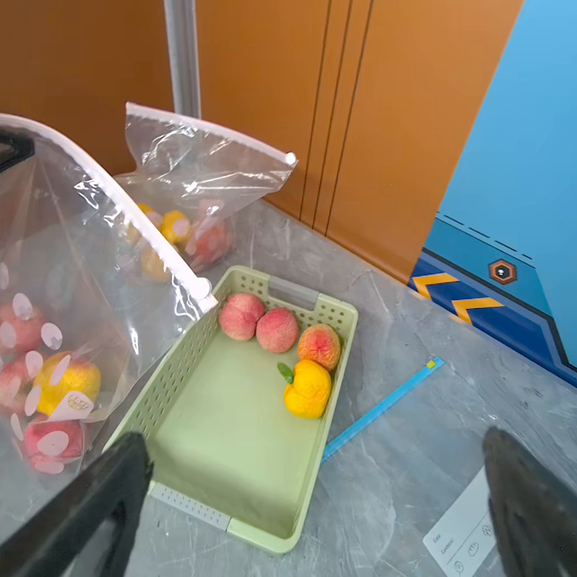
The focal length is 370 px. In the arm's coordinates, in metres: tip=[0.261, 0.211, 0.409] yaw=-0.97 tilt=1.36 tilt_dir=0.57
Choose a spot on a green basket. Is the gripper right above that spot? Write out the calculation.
Green basket: at (164, 375)
Where the gripper would land: below the picture
Gap right in the picture ~ -0.145 m
Gap up in the picture ~ 0.212 m
Picture right, in the arm's axes = (cos(yaw), sin(yaw)) = (cos(-0.97), sin(-0.97)) = (0.565, -0.825)
Picture up, in the arm's axes = (-sin(yaw), cos(yaw)) = (0.825, 0.565)
Move = gap right * picture right + gap up * picture up = -0.145 * (0.565, -0.825) + 0.212 * (0.825, 0.565) = (0.093, 0.239) m
Target = tip + move = (0.261, 0.211) + (0.093, 0.239) = (0.354, 0.450) m
Length of the move = sqrt(0.093**2 + 0.239**2) = 0.256 m
Lined up (within 0.02 m)? 0.256 >= 0.02, so no
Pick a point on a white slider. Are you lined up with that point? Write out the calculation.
White slider: at (202, 288)
Where the gripper would land: below the picture
Gap right in the picture ~ -0.076 m
Gap up in the picture ~ 0.161 m
Picture right, in the arm's axes = (cos(yaw), sin(yaw)) = (cos(-0.97), sin(-0.97)) = (0.565, -0.825)
Picture up, in the arm's axes = (-sin(yaw), cos(yaw)) = (0.825, 0.565)
Move = gap right * picture right + gap up * picture up = -0.076 * (0.565, -0.825) + 0.161 * (0.825, 0.565) = (0.090, 0.154) m
Target = tip + move = (0.261, 0.211) + (0.090, 0.154) = (0.351, 0.365) m
Length of the move = sqrt(0.090**2 + 0.154**2) = 0.178 m
Lined up (within 0.02 m)? 0.178 >= 0.02, so no
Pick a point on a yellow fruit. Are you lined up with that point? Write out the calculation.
Yellow fruit: at (307, 389)
Where the gripper would land: below the picture
Gap right in the picture ~ 0.031 m
Gap up in the picture ~ 0.218 m
Picture right, in the arm's axes = (cos(yaw), sin(yaw)) = (cos(-0.97), sin(-0.97)) = (0.565, -0.825)
Picture up, in the arm's axes = (-sin(yaw), cos(yaw)) = (0.825, 0.565)
Move = gap right * picture right + gap up * picture up = 0.031 * (0.565, -0.825) + 0.218 * (0.825, 0.565) = (0.197, 0.098) m
Target = tip + move = (0.261, 0.211) + (0.197, 0.098) = (0.458, 0.309) m
Length of the move = sqrt(0.197**2 + 0.098**2) = 0.220 m
Lined up (within 0.02 m)? 0.220 >= 0.02, so no
